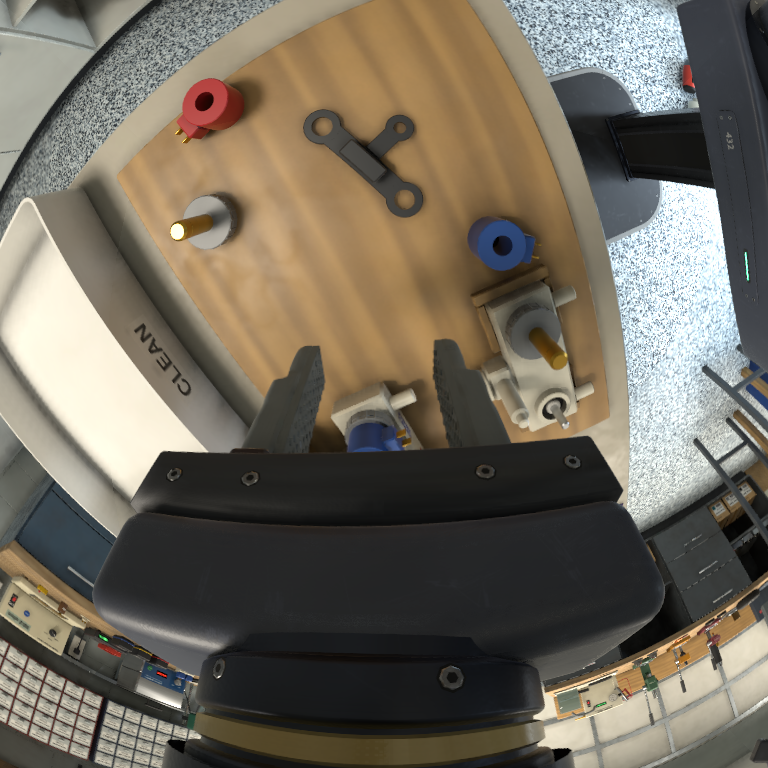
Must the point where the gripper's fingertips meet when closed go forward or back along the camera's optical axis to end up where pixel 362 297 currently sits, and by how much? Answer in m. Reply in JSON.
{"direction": "forward", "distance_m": 0.079}

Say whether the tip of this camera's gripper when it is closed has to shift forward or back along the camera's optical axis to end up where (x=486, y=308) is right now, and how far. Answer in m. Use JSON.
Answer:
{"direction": "forward", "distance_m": 0.072}

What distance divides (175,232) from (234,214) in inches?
1.97

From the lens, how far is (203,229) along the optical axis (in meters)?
0.188

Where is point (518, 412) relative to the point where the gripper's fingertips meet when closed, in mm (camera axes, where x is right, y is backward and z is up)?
(90, -55, -29)

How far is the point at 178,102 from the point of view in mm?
165

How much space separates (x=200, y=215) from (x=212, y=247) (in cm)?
2.5

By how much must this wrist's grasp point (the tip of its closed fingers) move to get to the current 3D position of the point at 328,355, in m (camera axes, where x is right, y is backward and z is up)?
(-0.039, -0.102, 0.011)

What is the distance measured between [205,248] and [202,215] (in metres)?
0.025

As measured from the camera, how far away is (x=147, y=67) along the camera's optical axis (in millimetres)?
644

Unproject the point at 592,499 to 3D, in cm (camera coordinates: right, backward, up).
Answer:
(4.3, -6.1, -2.4)

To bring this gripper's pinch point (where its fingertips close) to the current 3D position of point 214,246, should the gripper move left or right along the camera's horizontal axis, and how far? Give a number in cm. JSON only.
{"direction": "left", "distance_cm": 11.1}

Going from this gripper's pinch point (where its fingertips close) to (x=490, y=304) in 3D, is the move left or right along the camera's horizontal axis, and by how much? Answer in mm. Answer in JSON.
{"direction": "right", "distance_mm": 76}

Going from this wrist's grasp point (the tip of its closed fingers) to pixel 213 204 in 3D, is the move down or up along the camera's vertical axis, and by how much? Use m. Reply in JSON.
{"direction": "up", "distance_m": 0.107}

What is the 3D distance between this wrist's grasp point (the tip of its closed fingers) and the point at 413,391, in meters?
0.124

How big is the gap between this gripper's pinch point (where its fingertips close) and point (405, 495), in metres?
0.102

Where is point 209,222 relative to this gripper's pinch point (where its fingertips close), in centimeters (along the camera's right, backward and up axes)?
(-11.0, -2.9, 9.4)

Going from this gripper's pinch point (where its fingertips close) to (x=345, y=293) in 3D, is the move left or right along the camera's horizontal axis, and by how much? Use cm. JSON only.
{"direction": "left", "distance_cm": 2.4}

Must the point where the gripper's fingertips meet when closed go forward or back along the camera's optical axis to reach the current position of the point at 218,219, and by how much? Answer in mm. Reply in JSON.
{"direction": "forward", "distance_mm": 34}

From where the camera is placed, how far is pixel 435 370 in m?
0.152
